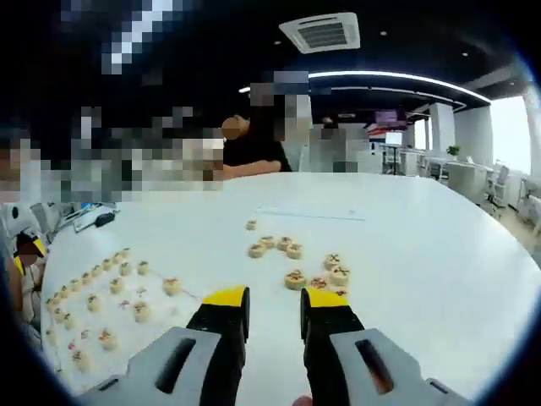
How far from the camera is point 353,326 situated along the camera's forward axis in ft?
0.197

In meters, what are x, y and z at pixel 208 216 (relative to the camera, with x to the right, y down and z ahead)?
(-0.170, 0.030, 0.441)

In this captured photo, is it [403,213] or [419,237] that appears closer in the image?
[419,237]

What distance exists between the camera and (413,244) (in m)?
0.222

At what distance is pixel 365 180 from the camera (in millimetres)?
664

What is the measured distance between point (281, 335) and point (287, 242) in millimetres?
154

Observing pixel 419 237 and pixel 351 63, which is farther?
pixel 351 63

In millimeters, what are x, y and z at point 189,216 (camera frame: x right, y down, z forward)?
(-231, 34, 450)

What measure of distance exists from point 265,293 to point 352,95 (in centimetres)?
548.6

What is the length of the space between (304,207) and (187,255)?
29.2cm

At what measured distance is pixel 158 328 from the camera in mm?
123

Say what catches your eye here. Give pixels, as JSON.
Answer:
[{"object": "white desk", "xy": [439, 255]}]

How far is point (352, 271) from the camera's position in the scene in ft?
0.652

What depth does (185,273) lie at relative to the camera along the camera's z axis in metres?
0.220

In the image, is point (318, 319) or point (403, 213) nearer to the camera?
point (318, 319)

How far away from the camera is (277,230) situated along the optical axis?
0.336 metres

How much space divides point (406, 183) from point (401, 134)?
2.523 m

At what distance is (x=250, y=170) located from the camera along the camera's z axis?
99.2 cm
